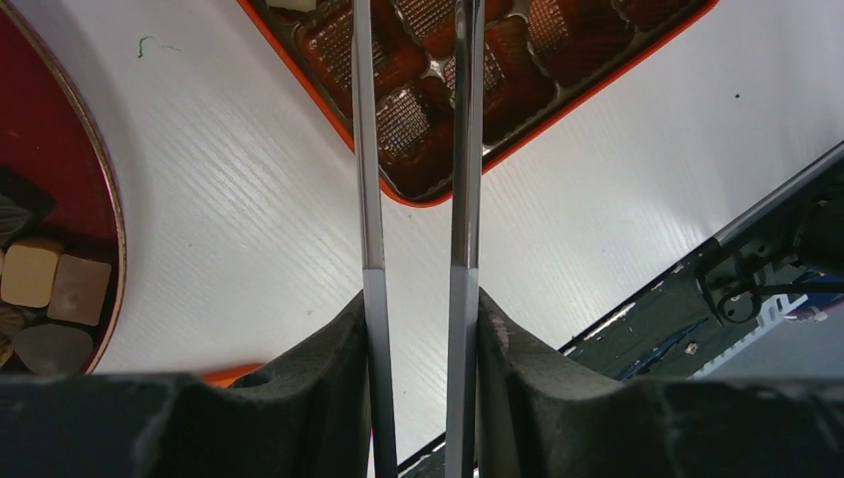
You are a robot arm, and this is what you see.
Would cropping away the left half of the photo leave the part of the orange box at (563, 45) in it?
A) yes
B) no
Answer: A)
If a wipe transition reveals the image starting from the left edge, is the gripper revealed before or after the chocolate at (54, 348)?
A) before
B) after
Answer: B)
